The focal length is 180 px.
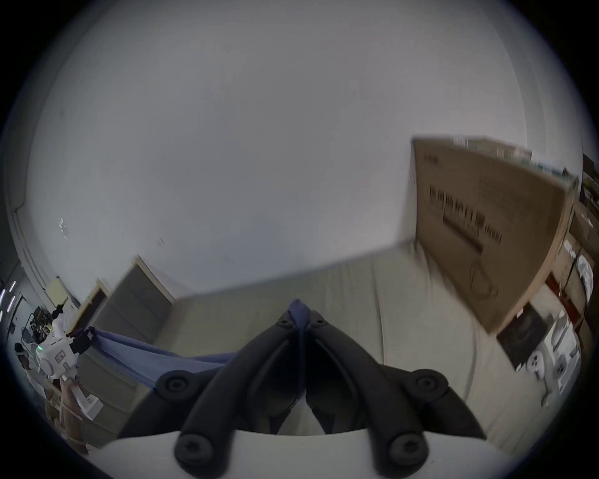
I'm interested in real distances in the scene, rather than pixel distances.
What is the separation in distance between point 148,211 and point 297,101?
32.10 inches

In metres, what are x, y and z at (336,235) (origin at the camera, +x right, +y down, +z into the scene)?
(0.165, -0.018, 0.777)

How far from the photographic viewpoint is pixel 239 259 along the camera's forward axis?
82.5cm

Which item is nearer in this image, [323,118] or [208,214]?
[323,118]

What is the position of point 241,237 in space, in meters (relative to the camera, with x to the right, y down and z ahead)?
(-0.257, -0.012, 0.758)

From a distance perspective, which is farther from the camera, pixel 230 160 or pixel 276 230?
pixel 276 230

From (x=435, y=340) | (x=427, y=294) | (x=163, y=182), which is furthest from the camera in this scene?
(x=163, y=182)

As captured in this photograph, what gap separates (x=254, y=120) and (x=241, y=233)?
46.1 cm

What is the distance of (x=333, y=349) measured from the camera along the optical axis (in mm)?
68

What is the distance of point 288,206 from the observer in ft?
2.269

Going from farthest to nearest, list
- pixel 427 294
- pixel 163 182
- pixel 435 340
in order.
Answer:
pixel 163 182 → pixel 427 294 → pixel 435 340

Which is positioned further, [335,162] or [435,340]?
[335,162]

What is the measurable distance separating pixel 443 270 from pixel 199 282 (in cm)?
121.0

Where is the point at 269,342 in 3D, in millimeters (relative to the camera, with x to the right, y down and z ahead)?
(-14, 48, 74)

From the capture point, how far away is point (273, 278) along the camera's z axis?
2.724ft

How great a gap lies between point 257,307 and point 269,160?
585 millimetres

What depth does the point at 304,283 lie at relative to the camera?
745mm

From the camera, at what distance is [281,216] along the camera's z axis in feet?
2.344

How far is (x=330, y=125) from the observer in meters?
0.531

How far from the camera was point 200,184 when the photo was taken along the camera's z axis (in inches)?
24.27

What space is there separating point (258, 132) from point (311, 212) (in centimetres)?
37.0

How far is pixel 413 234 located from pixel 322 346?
3.010 ft

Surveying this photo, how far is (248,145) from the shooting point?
0.555 m
